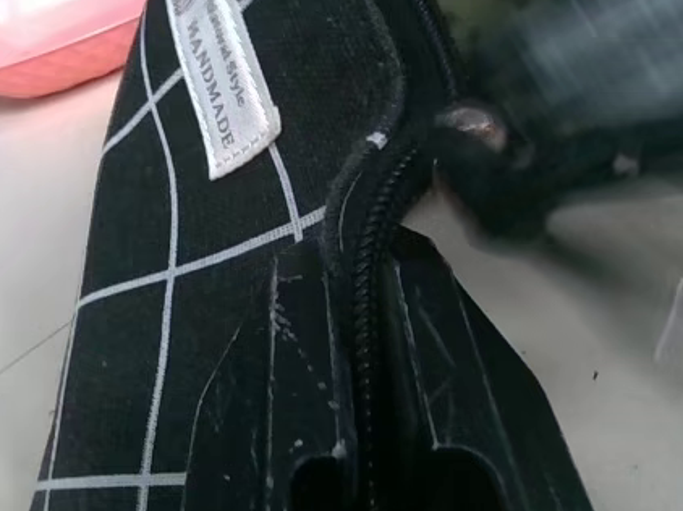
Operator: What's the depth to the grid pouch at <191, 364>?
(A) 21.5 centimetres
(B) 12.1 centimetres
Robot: (B)
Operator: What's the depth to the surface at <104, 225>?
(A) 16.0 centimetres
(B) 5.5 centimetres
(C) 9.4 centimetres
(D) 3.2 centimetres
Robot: (A)
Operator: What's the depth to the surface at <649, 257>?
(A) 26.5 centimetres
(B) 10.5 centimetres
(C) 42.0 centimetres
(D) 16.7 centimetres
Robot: (D)
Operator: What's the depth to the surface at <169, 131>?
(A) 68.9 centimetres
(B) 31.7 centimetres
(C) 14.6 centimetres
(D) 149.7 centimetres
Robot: (C)
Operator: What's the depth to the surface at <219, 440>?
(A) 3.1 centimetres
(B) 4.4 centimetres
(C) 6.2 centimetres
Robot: (C)
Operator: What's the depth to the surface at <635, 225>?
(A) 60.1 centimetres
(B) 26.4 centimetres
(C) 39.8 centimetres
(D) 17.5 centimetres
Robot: (D)
